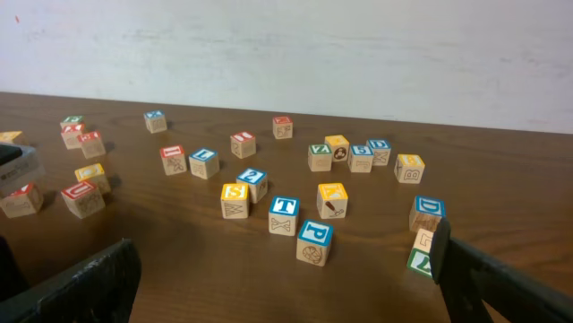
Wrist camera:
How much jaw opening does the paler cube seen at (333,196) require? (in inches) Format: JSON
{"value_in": 1.4}
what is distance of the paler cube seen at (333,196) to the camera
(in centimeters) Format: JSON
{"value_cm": 34.0}
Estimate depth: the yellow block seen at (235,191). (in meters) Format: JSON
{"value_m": 0.345}
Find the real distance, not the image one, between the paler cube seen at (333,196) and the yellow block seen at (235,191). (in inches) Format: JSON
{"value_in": 4.5}
